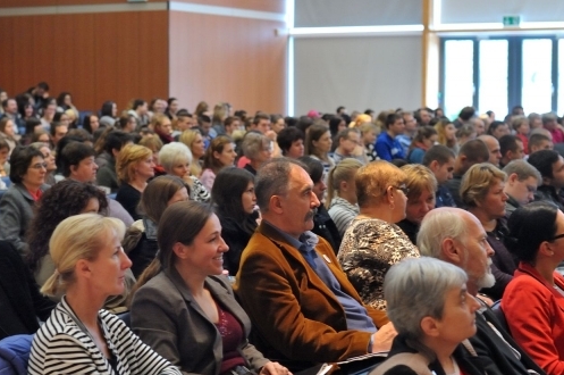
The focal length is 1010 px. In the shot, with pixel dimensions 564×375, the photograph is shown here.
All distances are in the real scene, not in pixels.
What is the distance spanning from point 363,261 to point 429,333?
1.51 meters

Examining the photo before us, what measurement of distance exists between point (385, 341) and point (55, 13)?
1719 cm

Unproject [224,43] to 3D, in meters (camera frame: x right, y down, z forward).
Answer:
(-1.17, -2.89, 20.19)

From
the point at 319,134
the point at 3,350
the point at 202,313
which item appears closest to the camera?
the point at 3,350

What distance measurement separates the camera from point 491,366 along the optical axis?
3.34m

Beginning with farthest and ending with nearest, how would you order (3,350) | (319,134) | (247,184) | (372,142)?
(372,142)
(319,134)
(247,184)
(3,350)

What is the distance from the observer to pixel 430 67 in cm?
2124

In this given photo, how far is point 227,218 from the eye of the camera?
5085mm

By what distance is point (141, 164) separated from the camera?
682 centimetres

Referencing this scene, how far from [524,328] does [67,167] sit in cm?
385

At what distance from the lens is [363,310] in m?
4.21

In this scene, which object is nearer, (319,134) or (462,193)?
(462,193)

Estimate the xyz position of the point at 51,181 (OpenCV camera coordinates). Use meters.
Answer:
(-1.85, -0.05, 7.99)

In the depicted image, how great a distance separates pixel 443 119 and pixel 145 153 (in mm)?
6985

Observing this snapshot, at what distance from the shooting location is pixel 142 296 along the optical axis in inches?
139

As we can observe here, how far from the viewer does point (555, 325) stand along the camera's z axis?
3.90 m

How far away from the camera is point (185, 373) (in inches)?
136

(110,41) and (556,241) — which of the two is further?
(110,41)

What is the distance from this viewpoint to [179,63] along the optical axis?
19.1m

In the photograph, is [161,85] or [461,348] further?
[161,85]

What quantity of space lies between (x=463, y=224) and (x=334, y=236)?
6.68ft

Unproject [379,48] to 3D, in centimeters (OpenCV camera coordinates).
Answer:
(208, -297, 2159)

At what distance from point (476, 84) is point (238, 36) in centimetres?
506
